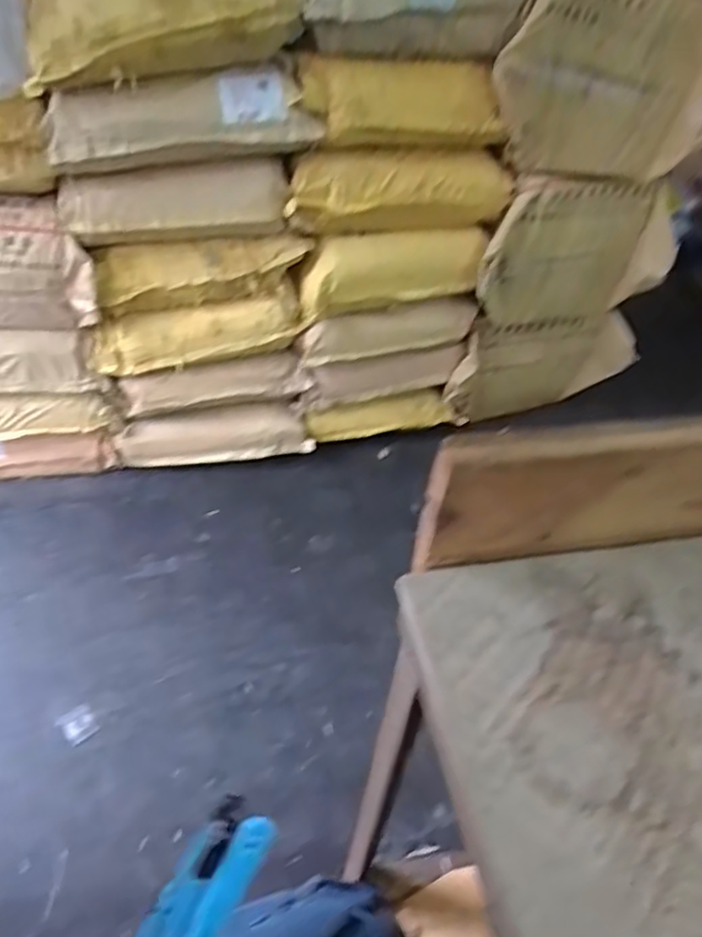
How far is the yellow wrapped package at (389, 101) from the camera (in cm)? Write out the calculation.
Opposite edges: (302, 99), (496, 99)
Actual span: about 32.8 cm
Span in the image = 496 - 302 = 194 px
Focal length: about 650 px
Distance = focal length * actual span / span in the image = 650 * 32.8 / 194 = 109.9 cm
